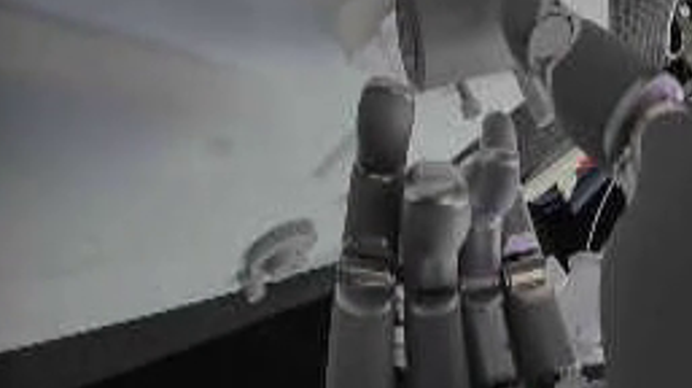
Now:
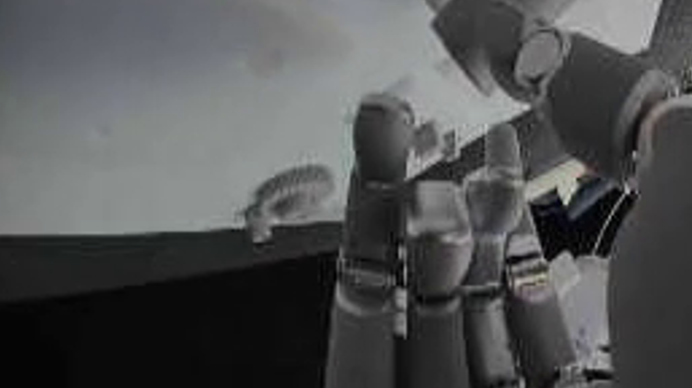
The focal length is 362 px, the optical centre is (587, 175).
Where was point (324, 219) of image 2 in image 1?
[312, 267]
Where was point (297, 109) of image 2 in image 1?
[260, 177]
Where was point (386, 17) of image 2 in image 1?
[319, 80]
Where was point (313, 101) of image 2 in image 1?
[273, 167]
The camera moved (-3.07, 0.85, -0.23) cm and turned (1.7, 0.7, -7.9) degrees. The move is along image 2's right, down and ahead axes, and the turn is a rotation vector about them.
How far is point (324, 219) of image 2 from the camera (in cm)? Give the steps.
Same point in image 1: (312, 267)
Lens distortion: too large to triangulate
Depth by eye ≈ 32.8 cm
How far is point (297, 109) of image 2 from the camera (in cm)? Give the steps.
Same point in image 1: (260, 177)
Lens distortion: too large to triangulate
Depth by eye ≈ 15.6 cm
